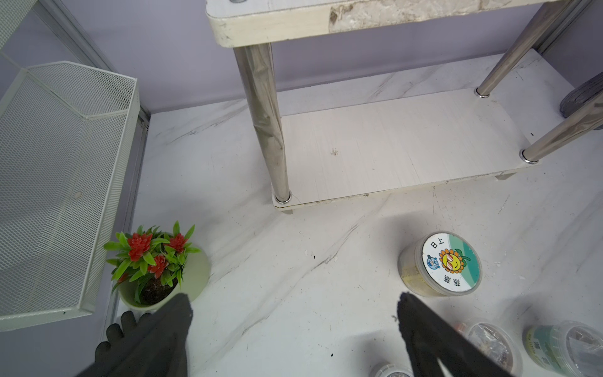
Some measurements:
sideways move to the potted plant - 17 cm left
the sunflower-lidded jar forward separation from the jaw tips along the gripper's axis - 16 cm
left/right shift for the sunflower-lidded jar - 20 cm right
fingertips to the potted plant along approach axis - 12 cm
